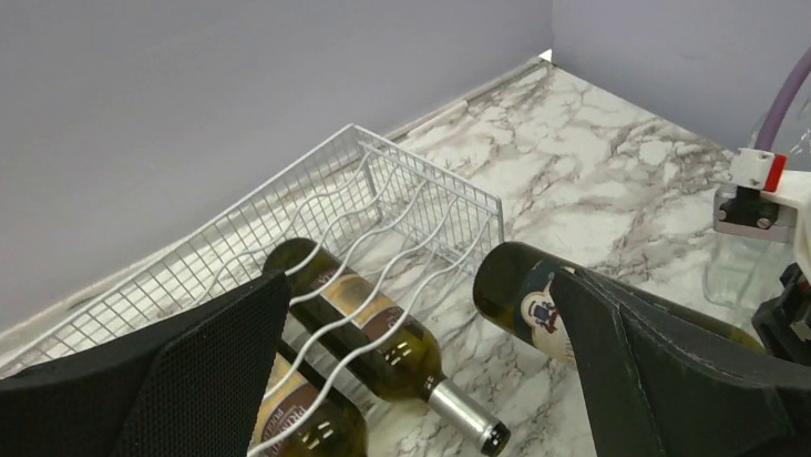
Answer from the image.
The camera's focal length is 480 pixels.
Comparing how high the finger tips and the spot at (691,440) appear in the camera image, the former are higher.
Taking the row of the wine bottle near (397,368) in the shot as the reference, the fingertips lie above it.
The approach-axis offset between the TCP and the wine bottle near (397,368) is 0.084 meters.
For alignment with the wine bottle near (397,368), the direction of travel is left.
